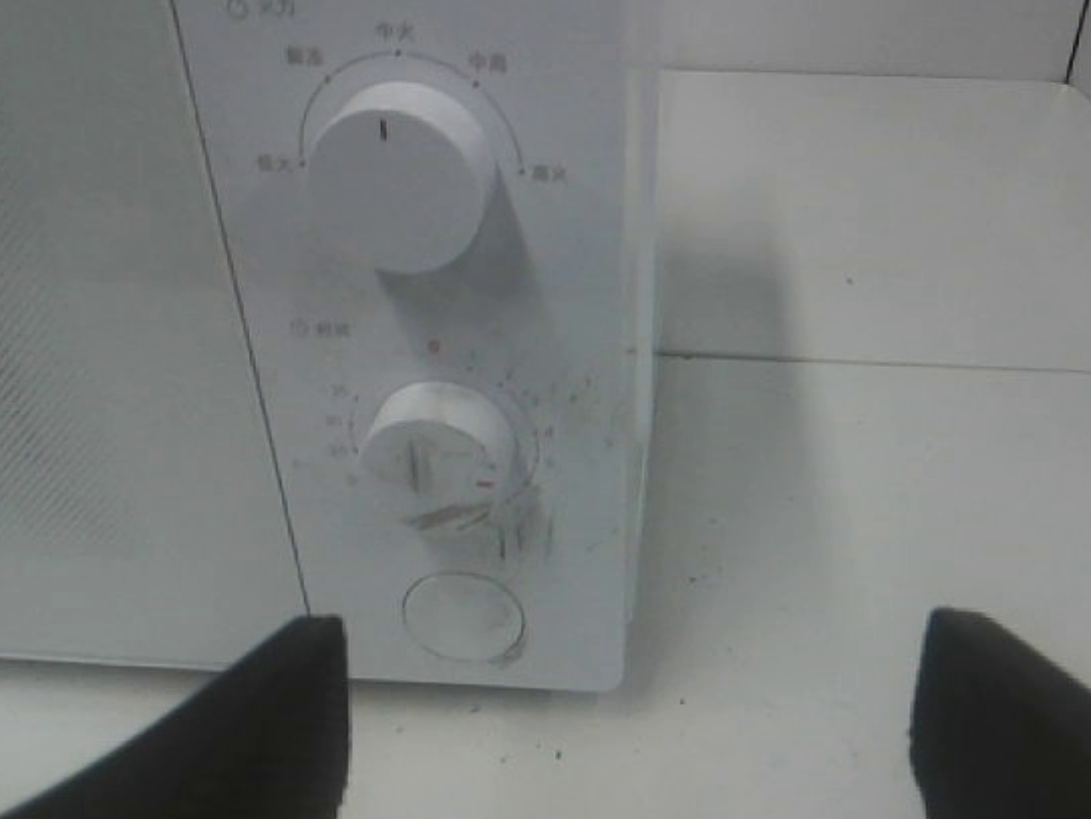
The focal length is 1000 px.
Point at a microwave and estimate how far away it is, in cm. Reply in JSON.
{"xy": [321, 232], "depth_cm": 23.1}
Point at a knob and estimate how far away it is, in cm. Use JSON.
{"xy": [401, 170], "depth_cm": 20.5}
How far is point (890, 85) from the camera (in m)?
1.013
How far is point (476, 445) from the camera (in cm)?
24.1
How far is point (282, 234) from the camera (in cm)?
23.2
